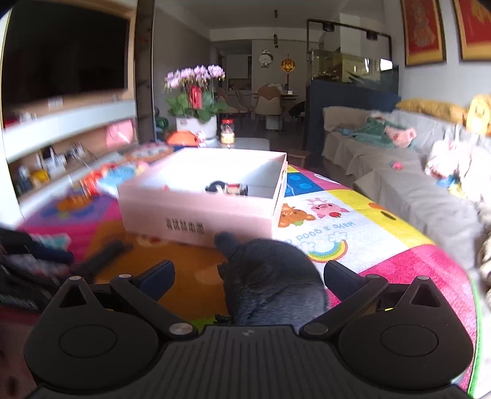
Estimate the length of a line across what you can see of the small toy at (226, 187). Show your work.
Actual size ≈ 6.1 cm
Edges: (208, 185), (248, 190)
Size in the image = √((248 - 208)² + (190 - 185)²) = 40 px
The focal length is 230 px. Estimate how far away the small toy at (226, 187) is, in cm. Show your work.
Depth = focal length · actual size / size in the image = 230 · 6.1 / 40 = 35.1 cm
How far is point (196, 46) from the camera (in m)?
3.774
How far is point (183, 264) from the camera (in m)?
0.228
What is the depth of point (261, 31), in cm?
412.8
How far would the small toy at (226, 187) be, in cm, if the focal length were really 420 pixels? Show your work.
Depth = focal length · actual size / size in the image = 420 · 6.1 / 40 = 64.0 cm
